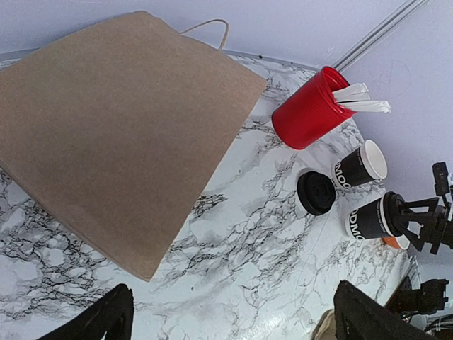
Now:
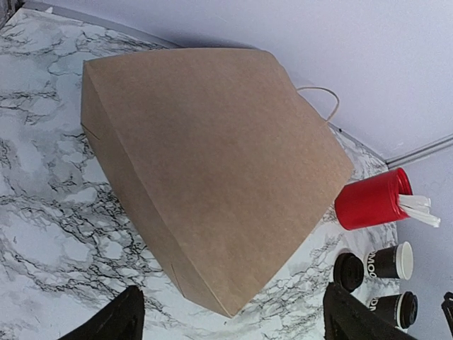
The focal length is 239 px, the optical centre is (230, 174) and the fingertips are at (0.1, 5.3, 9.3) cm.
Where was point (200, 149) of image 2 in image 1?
[73, 128]
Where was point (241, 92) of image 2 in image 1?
[110, 58]
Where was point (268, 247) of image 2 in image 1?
[168, 194]
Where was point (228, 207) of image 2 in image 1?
[112, 169]
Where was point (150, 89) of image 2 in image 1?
[16, 97]
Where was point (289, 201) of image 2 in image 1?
[183, 139]
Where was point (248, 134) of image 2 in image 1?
[123, 92]
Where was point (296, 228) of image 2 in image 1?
[199, 163]
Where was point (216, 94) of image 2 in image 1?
[81, 71]
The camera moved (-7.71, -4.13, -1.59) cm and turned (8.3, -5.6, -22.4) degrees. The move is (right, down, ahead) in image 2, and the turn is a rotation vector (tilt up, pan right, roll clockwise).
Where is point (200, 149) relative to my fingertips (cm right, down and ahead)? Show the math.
Match in image 1: (73, 128)
Lens distortion: too large to triangulate
Estimated depth ≈ 21.9 cm
Right of the camera = (x - centre x) · depth / focal length = (200 - 230) · 21.9 / 239 = -2.7 cm
Down from the camera = (y - centre y) · depth / focal length = (149 - 174) · 21.9 / 239 = -2.3 cm
Offset = (right, down, depth) - fingertips = (-2.7, -2.3, 21.9) - (0.1, 5.3, 9.3) = (-2.8, -7.6, 12.6) cm
Between the fingers? no
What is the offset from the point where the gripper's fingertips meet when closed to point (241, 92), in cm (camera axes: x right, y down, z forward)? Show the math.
Match in image 1: (110, 58)
Lens distortion: too large to triangulate
Estimated depth ≈ 28.4 cm
Right of the camera ≈ 1.3 cm
Down from the camera ≈ -10.2 cm
Offset = (right, down, depth) - fingertips = (1.3, -10.2, 28.4) - (0.1, 5.3, 9.3) = (1.2, -15.5, 19.1) cm
Between the fingers? no
